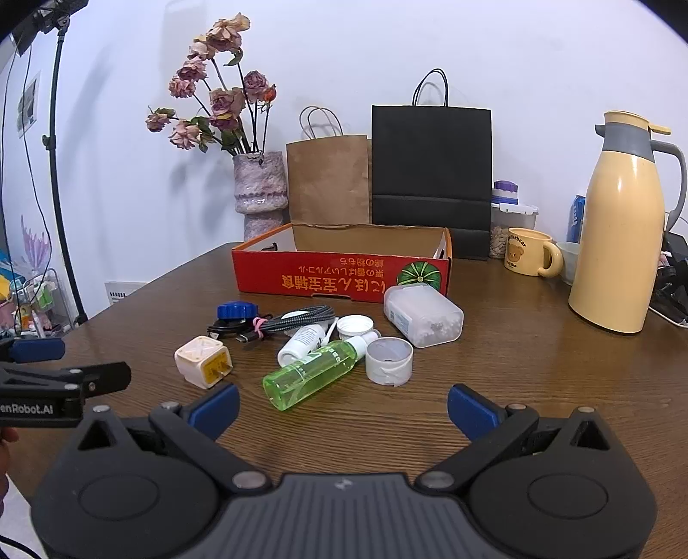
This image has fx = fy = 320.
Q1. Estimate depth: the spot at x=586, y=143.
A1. 0.551 m

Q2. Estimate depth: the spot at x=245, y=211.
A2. 0.716 m

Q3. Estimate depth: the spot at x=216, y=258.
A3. 0.720 m

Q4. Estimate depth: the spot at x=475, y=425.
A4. 0.103 m

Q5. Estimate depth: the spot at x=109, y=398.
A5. 0.259 m

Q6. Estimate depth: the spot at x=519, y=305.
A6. 0.430 m

